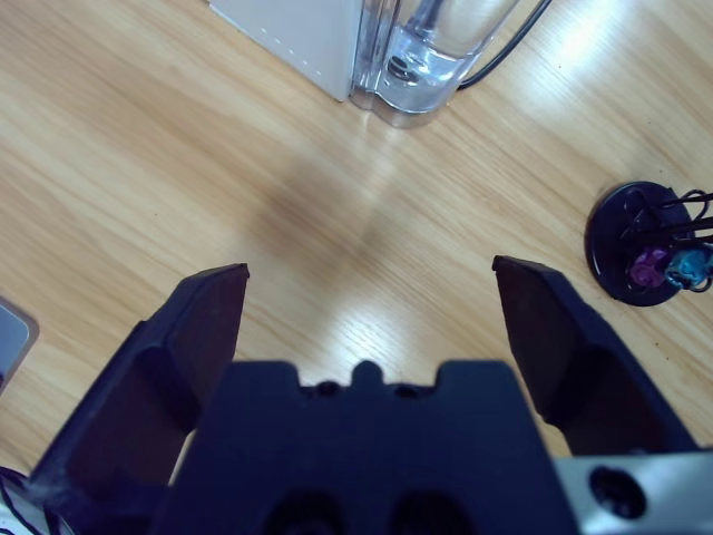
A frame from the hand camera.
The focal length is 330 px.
Between pixel <175, 139> and pixel <79, 515>, what's closest to the camera? Answer: pixel <79, 515>
Give the depth of pixel <598, 152> relative to the camera. Answer in centimeters. Roughly is fine. Answer: around 29 cm
in the picture how much farther away pixel <84, 164> is than pixel <396, 415>
Answer in centimeters. Roughly is fine. Answer: around 19 cm
Give the depth of pixel <378, 180> relative to the camera. Answer in centimeters. Roughly is fine. Answer: around 27 cm
